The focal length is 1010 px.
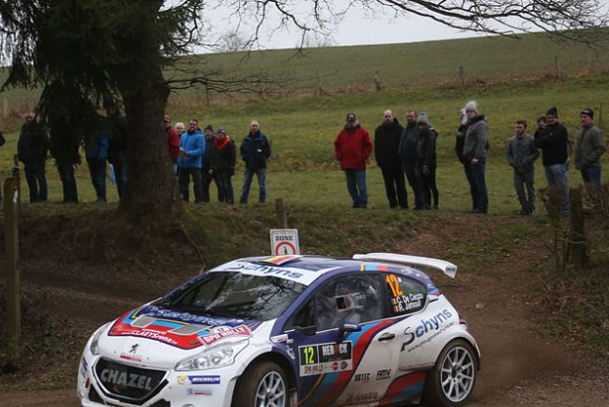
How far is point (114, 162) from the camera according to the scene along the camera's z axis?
21.5 metres

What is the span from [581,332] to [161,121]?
26.8 feet

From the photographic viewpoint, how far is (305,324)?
9748 millimetres

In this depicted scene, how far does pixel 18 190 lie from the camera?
41.2 ft

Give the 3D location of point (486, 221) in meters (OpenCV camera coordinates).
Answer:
(3.54, 0.35, 19.98)

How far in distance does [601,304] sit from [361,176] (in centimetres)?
750

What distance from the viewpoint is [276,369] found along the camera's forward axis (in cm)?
922

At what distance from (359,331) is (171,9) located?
6205 millimetres

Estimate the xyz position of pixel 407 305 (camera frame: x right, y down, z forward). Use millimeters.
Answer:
(1095, 1093, 10932)

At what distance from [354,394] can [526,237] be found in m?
9.42

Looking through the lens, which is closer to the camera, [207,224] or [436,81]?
[207,224]

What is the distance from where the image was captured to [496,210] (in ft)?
73.1

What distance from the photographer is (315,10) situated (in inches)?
717

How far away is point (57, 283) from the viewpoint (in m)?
16.2

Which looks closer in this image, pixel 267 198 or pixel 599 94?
pixel 267 198

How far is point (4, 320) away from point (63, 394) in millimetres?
2547

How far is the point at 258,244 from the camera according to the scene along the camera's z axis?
18350 millimetres

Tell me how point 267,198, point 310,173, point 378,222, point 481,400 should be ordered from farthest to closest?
point 310,173, point 267,198, point 378,222, point 481,400

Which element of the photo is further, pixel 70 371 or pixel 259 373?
pixel 70 371

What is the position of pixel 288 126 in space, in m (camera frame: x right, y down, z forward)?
(-0.63, -3.05, 40.09)

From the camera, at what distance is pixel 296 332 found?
9564 millimetres

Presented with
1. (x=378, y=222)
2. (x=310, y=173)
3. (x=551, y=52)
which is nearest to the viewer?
(x=378, y=222)

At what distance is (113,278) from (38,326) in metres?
3.38
